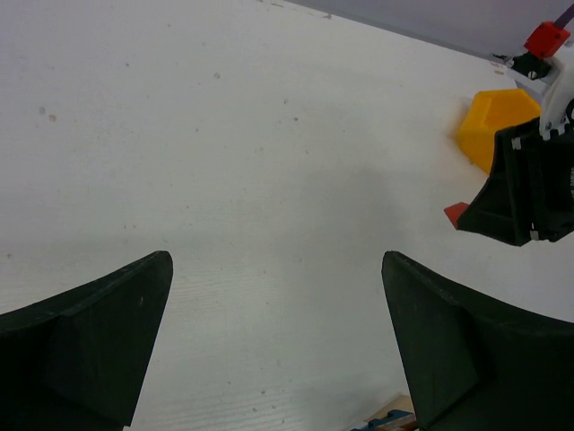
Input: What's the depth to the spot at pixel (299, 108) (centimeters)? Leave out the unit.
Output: 46.0
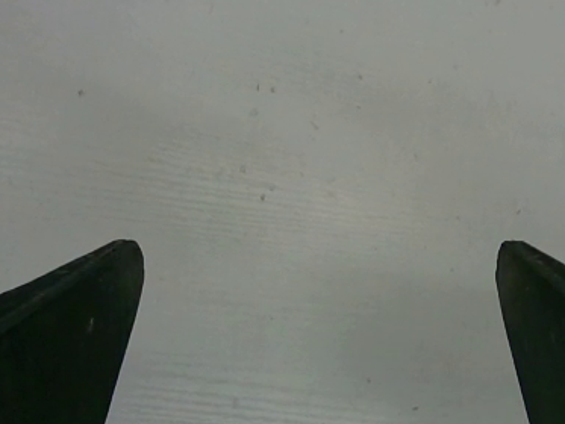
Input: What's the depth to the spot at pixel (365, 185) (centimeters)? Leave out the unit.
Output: 33.2
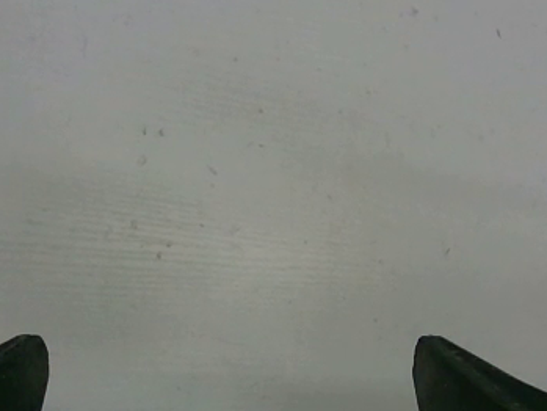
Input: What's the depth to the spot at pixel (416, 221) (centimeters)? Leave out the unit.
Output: 34.3
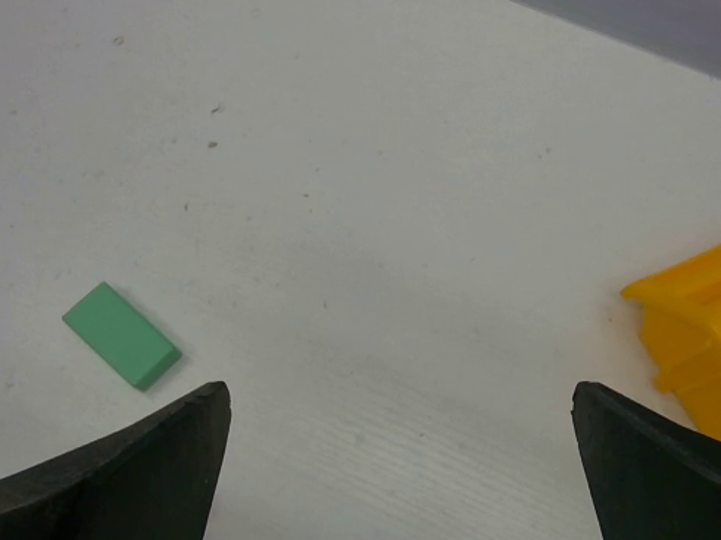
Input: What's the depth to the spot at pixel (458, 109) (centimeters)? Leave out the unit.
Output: 38.7
